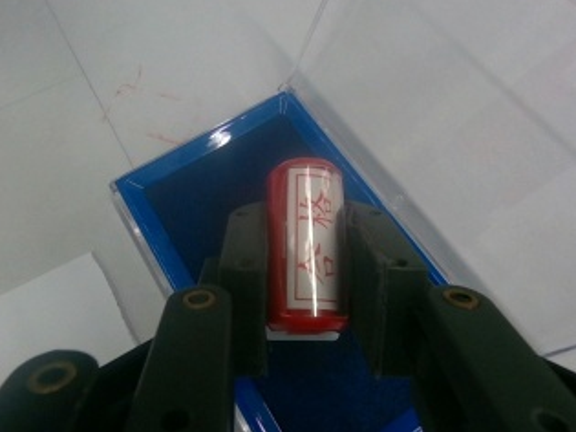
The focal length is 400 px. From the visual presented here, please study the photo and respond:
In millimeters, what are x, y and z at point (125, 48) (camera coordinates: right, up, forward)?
(-83, 85, 197)

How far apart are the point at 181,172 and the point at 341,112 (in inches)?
3.15

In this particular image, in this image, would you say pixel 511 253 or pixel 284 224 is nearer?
pixel 284 224

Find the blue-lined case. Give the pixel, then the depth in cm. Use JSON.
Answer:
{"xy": [185, 200], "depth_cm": 15.2}

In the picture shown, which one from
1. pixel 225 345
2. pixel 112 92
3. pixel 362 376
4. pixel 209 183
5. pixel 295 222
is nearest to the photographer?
pixel 225 345

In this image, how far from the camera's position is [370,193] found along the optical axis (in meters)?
0.151

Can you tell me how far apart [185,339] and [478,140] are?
0.169m

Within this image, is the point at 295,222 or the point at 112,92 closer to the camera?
the point at 295,222

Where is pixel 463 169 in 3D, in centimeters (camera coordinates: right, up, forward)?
(7.7, 2.1, 17.8)

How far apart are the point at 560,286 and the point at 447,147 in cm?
7.2

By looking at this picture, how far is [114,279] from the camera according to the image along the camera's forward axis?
154 millimetres

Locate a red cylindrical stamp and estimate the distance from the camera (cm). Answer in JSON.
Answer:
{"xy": [304, 244], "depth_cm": 9.2}

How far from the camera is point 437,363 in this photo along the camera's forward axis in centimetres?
6.8

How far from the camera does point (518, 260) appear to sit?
0.536ft

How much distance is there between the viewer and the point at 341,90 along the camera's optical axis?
7.54 inches

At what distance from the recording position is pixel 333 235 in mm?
94

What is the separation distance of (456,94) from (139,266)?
0.538 ft

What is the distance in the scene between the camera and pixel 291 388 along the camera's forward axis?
12.8 cm

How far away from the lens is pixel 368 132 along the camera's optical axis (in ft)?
0.602
